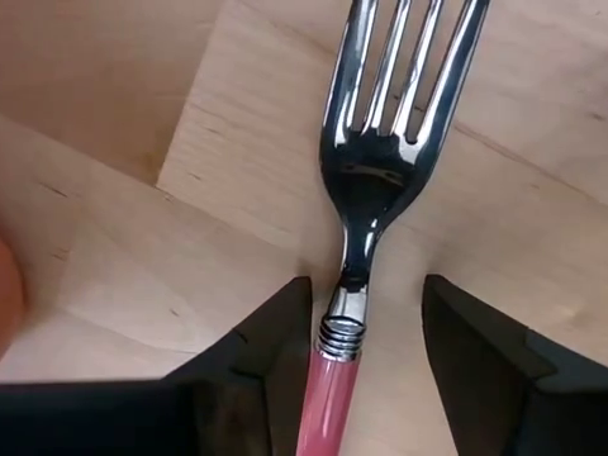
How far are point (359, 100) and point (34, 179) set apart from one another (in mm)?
82

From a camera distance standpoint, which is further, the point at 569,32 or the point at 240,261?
the point at 240,261

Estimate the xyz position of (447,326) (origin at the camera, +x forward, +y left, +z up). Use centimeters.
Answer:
(9.2, -3.3, -2.3)

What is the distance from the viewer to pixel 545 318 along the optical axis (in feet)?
0.35

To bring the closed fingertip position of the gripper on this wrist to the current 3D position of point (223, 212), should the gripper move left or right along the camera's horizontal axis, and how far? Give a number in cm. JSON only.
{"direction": "left", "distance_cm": 3.9}

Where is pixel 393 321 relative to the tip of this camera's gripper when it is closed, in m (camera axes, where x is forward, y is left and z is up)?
(0.004, -0.006, -0.007)

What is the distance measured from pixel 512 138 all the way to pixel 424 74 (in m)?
0.03

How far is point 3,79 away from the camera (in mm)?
97

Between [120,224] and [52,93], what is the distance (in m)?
0.03

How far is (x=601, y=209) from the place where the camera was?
0.09m

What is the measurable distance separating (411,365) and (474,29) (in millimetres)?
88

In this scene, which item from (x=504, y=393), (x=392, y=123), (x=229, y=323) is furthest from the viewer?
(x=229, y=323)

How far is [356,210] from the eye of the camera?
9.7 centimetres

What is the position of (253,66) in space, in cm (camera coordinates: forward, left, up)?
(9.0, 1.1, 3.5)

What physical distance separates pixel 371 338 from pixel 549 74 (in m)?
0.08

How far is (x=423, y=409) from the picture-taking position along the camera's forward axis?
4.85 inches

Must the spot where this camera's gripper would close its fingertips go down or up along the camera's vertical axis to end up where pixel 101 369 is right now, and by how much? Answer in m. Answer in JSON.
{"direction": "down", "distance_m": 0.025}

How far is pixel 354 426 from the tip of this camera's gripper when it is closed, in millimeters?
49

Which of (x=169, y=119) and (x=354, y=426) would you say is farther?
(x=354, y=426)

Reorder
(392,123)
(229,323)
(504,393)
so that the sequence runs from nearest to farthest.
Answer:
(504,393)
(392,123)
(229,323)

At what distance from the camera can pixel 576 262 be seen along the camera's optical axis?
0.324ft

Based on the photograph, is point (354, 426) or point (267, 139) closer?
point (267, 139)

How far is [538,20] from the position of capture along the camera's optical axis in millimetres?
79

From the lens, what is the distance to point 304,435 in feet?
0.38

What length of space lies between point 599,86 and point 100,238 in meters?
0.12

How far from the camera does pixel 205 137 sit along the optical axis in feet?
0.32

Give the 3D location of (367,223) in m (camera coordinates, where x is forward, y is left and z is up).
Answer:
(0.097, -0.015, 0.001)
